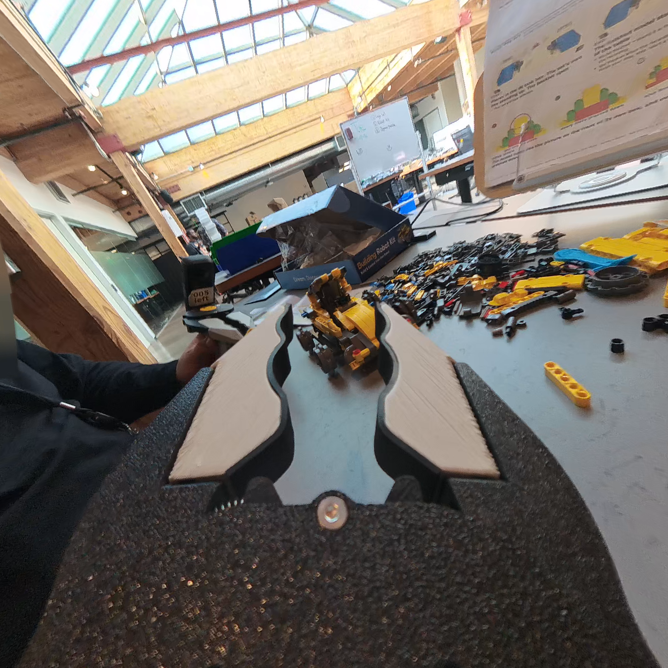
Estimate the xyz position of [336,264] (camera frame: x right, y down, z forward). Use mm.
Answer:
(5, -147, 591)

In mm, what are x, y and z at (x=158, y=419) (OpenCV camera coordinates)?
(-46, 23, 74)

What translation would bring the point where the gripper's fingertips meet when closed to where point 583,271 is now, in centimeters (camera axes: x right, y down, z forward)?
(26.1, -5.1, 14.0)

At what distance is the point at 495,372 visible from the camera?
22.8cm

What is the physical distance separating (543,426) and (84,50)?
22.354 feet

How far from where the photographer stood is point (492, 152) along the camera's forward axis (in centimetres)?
49.7

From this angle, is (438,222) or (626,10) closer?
(626,10)

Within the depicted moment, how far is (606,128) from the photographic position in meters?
0.395

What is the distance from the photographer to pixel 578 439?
160 mm

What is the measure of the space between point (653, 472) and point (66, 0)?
666.6 cm

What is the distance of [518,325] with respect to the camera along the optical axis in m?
0.264

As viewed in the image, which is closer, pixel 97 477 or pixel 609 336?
pixel 609 336

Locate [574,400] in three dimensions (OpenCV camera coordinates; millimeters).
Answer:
(152, 42, 177)

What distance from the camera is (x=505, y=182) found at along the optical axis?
0.484 meters

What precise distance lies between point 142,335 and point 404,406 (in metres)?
5.825

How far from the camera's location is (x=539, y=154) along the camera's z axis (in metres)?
0.450

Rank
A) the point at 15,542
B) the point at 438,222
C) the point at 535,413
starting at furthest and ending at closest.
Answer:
the point at 438,222, the point at 15,542, the point at 535,413

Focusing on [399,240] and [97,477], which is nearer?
[97,477]

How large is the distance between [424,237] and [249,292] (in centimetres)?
65.9

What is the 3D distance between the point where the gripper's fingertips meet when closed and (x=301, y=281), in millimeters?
589

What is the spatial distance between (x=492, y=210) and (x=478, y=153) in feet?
0.606

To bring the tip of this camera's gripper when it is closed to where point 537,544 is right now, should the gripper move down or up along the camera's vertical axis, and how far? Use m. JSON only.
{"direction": "down", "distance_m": 0.052}

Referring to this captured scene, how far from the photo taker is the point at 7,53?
2914 mm

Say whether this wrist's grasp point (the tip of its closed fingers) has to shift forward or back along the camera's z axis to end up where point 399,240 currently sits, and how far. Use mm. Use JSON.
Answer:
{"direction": "forward", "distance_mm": 491}

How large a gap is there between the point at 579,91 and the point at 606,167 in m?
0.122

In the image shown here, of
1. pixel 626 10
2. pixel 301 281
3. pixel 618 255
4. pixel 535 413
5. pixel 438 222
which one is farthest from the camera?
pixel 438 222

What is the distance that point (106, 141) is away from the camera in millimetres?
4361
